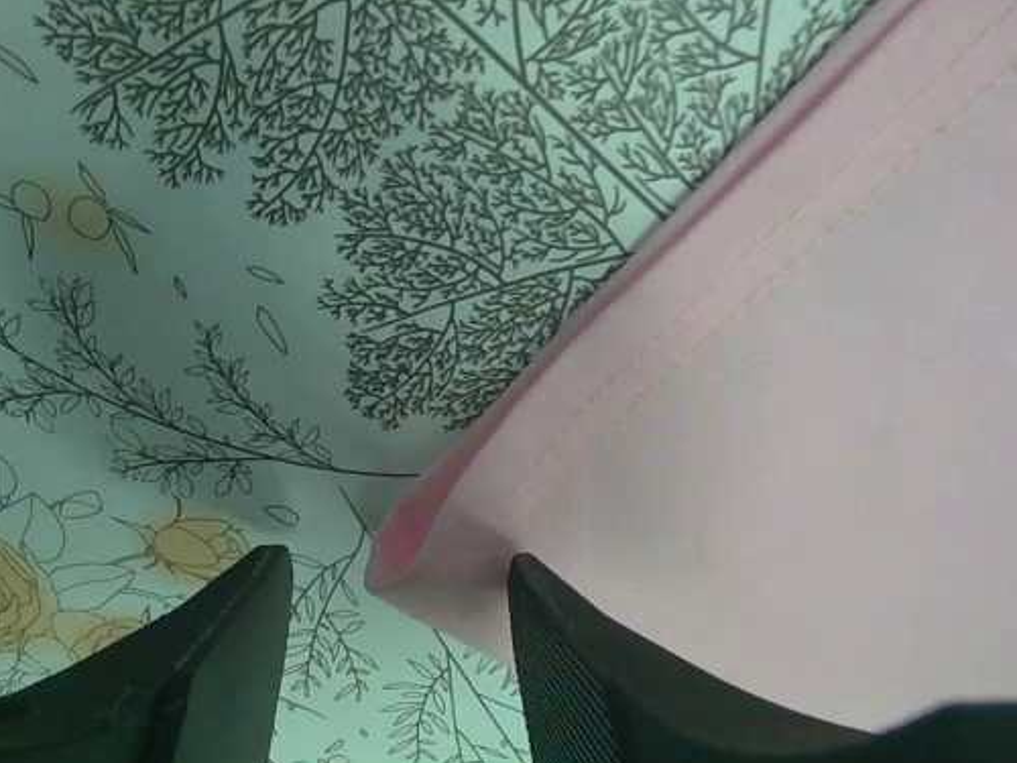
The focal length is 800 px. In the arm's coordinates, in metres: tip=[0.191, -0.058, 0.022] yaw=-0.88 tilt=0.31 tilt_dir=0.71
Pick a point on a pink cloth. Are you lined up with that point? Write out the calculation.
Pink cloth: pixel (788, 446)
Going straight down, the gripper lands at: (392, 545)
Gap right in the image ≈ 0.069 m
Gap up in the image ≈ 0.025 m
Image right, in the arm's axes = (cos(yaw), sin(yaw)) = (cos(-0.88), sin(-0.88)) = (0.637, -0.771)
Image up, in the arm's axes = (-sin(yaw), cos(yaw)) = (0.771, 0.637)
Move = gap right * image right + gap up * image up = 0.069 * (0.637, -0.771) + 0.025 * (0.771, 0.637) = (0.063, -0.037) m
Target = tip + move = (0.191, -0.058) + (0.063, -0.037) = (0.254, -0.095) m
Length of the move = sqrt(0.063^2 + (-0.037)^2) = 0.073 m
Lined up (within 0.02 m)? 0.073 >= 0.02, so no
